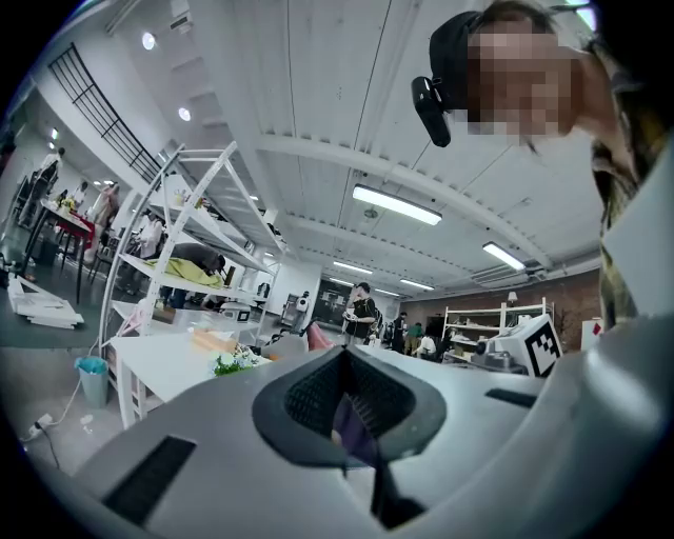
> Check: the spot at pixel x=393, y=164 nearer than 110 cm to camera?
Nope
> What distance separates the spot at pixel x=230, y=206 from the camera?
About 145.9 cm
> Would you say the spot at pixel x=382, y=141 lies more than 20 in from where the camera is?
Yep
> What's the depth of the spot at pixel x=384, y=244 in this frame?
About 355.0 cm
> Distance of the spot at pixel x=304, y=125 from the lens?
About 142.3 cm
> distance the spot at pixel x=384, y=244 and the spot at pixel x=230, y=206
About 304.2 cm
